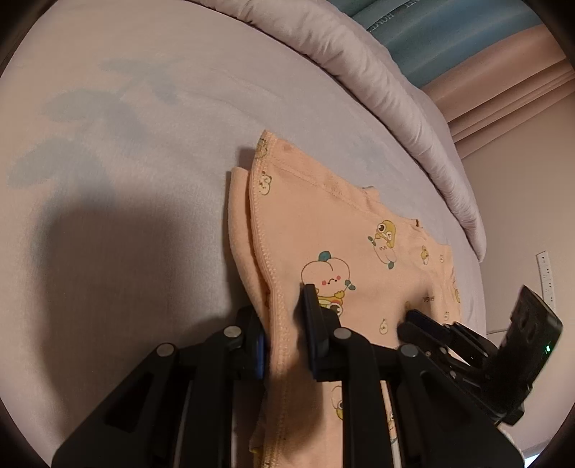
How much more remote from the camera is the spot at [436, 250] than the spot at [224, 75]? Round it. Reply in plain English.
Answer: The additional distance from the camera to the spot at [436, 250], beyond the spot at [224, 75], is 5 inches.
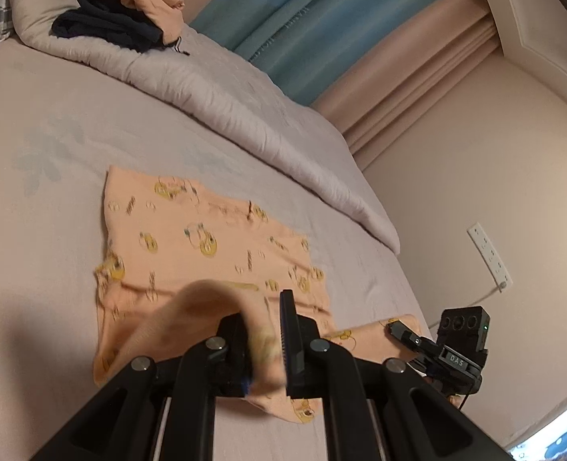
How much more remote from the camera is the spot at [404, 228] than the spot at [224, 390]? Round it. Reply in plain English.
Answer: The additional distance from the camera to the spot at [404, 228], beyond the spot at [224, 390], is 54 inches.
